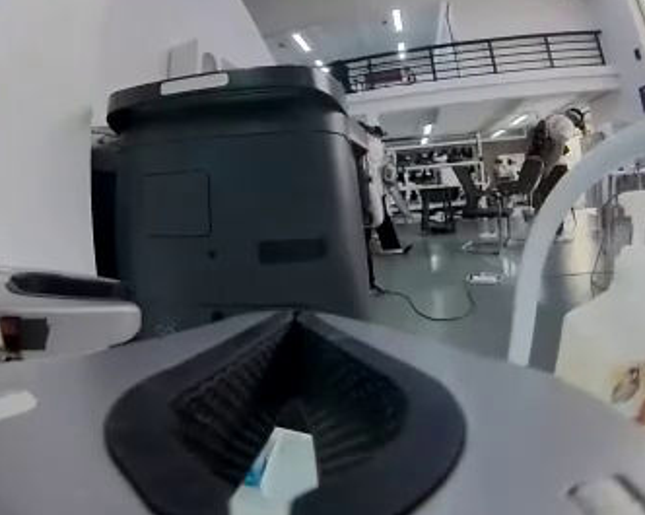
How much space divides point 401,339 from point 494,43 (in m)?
6.406

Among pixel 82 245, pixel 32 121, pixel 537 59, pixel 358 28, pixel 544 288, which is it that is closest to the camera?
pixel 32 121

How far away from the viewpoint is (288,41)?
4.974 metres

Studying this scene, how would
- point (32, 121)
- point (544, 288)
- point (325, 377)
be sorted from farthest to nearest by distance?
point (544, 288), point (32, 121), point (325, 377)

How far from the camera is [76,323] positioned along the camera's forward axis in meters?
0.153

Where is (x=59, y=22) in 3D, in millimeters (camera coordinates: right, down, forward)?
(-500, -402, 300)

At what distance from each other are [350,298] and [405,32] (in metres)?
6.303

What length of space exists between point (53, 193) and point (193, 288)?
31.5 cm

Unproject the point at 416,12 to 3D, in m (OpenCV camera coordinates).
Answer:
(2.008, -4.621, 4.298)

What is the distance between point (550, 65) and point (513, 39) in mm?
833

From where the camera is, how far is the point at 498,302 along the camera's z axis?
203.3 centimetres

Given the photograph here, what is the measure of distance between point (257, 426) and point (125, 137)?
630 millimetres

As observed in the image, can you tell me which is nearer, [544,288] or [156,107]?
[156,107]

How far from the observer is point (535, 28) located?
3.693 metres

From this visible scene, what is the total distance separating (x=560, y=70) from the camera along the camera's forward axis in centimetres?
379.7

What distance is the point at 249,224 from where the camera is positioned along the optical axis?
510mm

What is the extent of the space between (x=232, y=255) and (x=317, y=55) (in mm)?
6357

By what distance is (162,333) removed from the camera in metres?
0.563

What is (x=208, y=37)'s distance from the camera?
1823 mm

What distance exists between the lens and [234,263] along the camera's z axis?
52.4 cm

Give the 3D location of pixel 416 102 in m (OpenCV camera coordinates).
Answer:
(1.813, -2.765, 4.766)

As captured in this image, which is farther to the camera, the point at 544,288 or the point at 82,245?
the point at 544,288

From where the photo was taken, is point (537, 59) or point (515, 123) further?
point (515, 123)
